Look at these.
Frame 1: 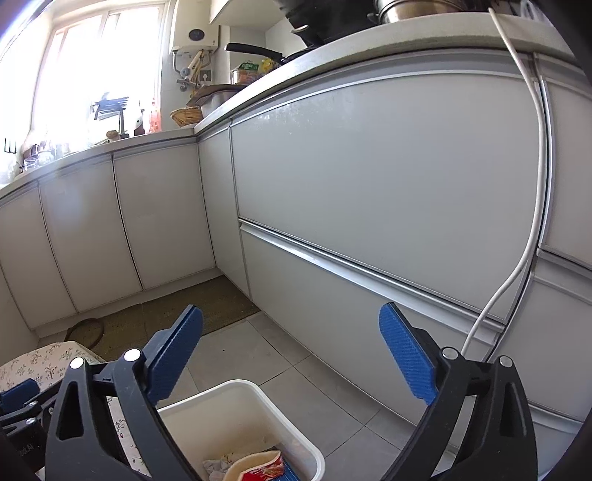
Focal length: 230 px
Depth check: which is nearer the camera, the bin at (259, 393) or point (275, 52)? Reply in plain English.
The bin at (259, 393) is closest.
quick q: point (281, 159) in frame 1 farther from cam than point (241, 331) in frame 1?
no
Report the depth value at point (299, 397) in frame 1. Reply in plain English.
Depth: 531 millimetres.
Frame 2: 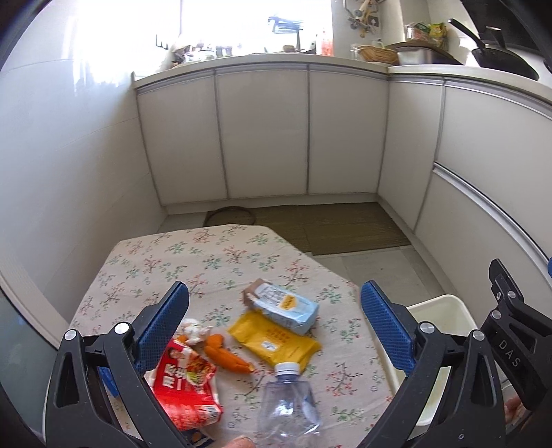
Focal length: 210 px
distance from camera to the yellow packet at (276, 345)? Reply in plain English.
It's about 284 millimetres away.
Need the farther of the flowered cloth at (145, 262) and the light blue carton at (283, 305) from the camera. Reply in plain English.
The flowered cloth is further away.
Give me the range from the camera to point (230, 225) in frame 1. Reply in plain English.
801 millimetres.
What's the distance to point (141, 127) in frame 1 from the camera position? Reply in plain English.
About 1071 millimetres from the camera.
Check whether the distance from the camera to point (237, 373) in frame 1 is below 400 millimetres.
no
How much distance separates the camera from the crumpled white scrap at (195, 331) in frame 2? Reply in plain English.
Close to 280 millimetres.
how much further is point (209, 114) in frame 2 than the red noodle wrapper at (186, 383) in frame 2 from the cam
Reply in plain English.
618 millimetres.
